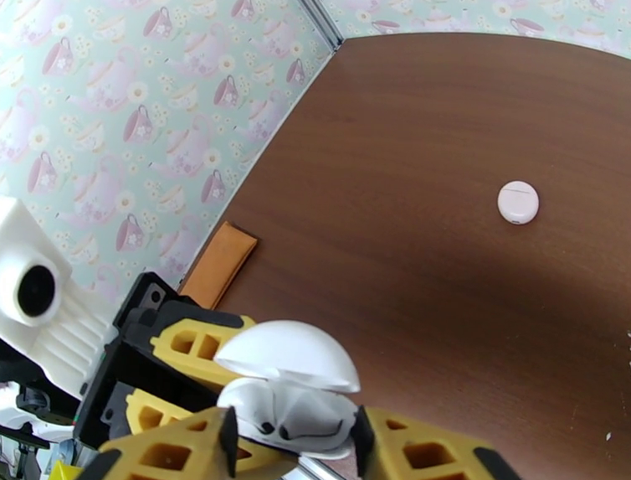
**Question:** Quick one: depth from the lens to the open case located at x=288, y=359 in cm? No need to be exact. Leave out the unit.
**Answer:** 10

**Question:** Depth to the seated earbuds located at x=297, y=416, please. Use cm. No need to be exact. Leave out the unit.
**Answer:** 9

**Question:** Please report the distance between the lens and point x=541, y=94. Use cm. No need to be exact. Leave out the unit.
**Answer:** 39

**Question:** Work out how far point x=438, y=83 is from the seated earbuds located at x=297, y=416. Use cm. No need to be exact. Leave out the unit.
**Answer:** 55

